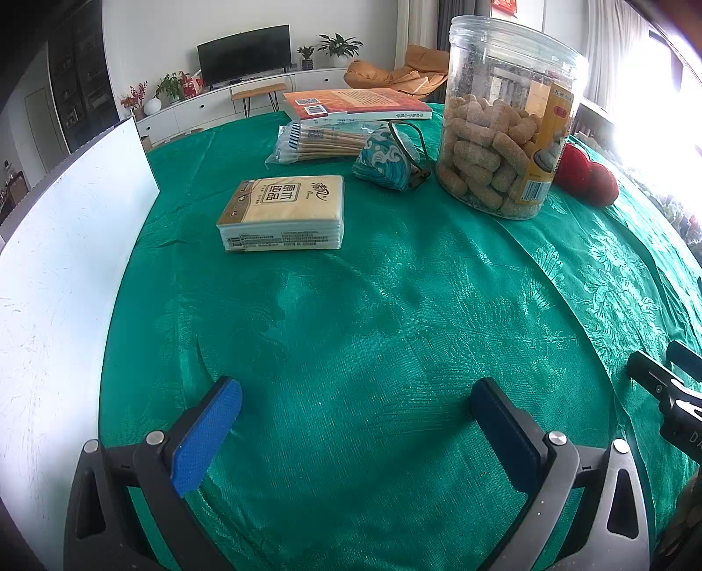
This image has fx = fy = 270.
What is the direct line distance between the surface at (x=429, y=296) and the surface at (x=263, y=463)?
11.7 cm
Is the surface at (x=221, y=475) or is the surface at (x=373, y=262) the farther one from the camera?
the surface at (x=373, y=262)
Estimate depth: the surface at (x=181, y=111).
169.8 cm
